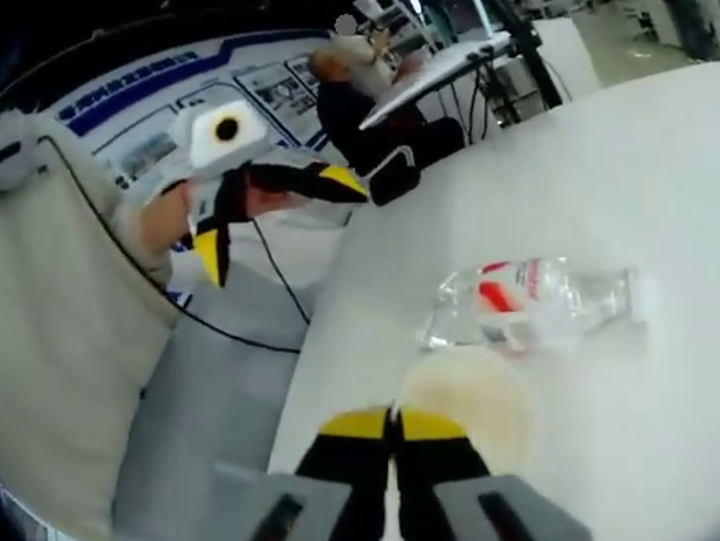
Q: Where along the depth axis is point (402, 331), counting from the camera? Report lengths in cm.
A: Depth: 27.0 centimetres.
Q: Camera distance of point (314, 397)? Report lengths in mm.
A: Somewhere near 291 millimetres.
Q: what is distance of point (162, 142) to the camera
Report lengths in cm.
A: 141.0 centimetres, roughly.
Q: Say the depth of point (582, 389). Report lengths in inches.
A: I'd say 4.9 inches.
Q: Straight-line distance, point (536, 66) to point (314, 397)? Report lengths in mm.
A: Straight line: 651 millimetres.
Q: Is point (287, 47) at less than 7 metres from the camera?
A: yes
